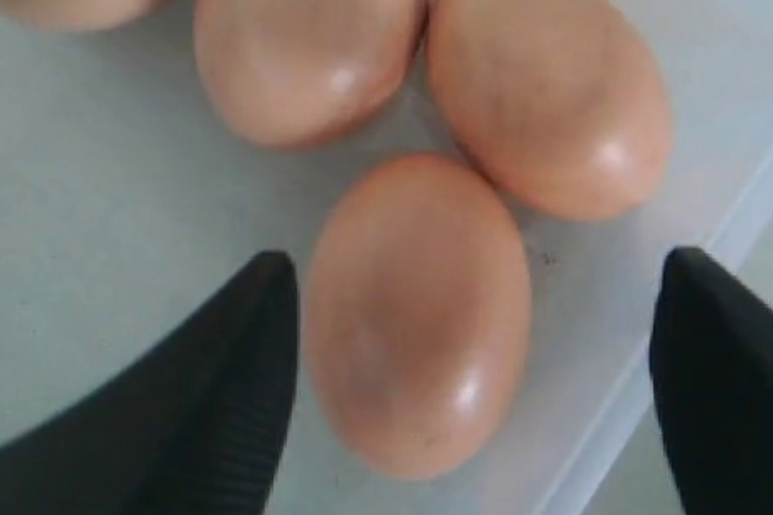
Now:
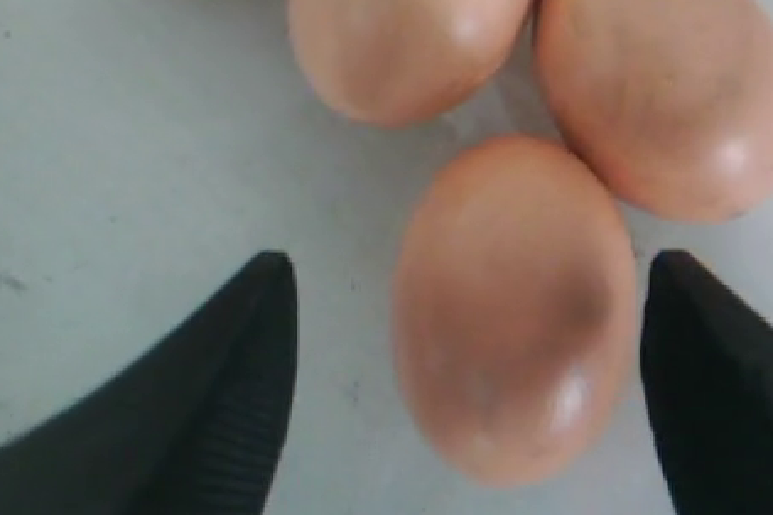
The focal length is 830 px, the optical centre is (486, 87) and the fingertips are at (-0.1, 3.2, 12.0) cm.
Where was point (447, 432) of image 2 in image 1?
[358, 425]
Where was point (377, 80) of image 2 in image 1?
[280, 110]
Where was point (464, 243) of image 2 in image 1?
[366, 253]
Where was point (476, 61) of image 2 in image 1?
[369, 88]
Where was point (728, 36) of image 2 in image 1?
[598, 50]
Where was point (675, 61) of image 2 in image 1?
[548, 75]
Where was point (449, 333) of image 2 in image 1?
[356, 336]
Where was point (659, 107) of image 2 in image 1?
[535, 118]
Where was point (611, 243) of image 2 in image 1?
[505, 246]
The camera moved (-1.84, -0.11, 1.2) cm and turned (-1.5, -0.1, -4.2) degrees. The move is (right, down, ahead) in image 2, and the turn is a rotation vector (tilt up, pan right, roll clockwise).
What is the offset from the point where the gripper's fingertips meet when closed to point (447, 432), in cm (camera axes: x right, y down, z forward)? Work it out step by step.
In image 1: (358, 425)
Lens distortion: small
Without the rotation = (358, 425) rotated by (1.5, 0.1, 4.2) degrees = (337, 390)
Parallax in x = 337 - 447 = -110 px
Pixels from centre = 337 - 486 = -149 px
Depth = (focal length * move right - pixels from centre * move ahead) / parallax = (830 * (-1.84) - (-149) * 1.2) / (-110) = (-1527.2 - (-178.8)) / (-110) = -1348.4 / (-110) = 12.3 cm
Right of the camera = (x - centre x) * depth / focal length = (447 - 486) * 12.3 / 830 = -0.6 cm
Down from the camera = (y - centre y) * depth / focal length = (432 - 87) * 12.3 / 830 = 5.1 cm
From the fingertips = (right, down, depth) - fingertips = (-0.6, 5.1, 12.3) - (-0.1, 3.2, 12.0) = (-0.5, 1.9, 0.3) cm
Between the fingers? no
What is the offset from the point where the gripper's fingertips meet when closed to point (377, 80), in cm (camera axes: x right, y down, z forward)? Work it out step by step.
In image 1: (280, 110)
Lens distortion: small
Without the rotation = (280, 110) rotated by (1.5, 0.1, 4.2) degrees = (281, 73)
Parallax in x = 281 - 377 = -96 px
Pixels from centre = 281 - 486 = -205 px
Depth = (focal length * move right - pixels from centre * move ahead) / parallax = (830 * (-1.84) - (-205) * 1.2) / (-96) = (-1527.2 - (-246)) / (-96) = -1281.2 / (-96) = 13.3 cm
Right of the camera = (x - centre x) * depth / focal length = (377 - 486) * 13.3 / 830 = -1.7 cm
Down from the camera = (y - centre y) * depth / focal length = (80 - 87) * 13.3 / 830 = -0.1 cm
From the fingertips = (right, down, depth) - fingertips = (-1.7, -0.1, 13.3) - (-0.1, 3.2, 12.0) = (-1.6, -3.3, 1.3) cm
Between the fingers? no
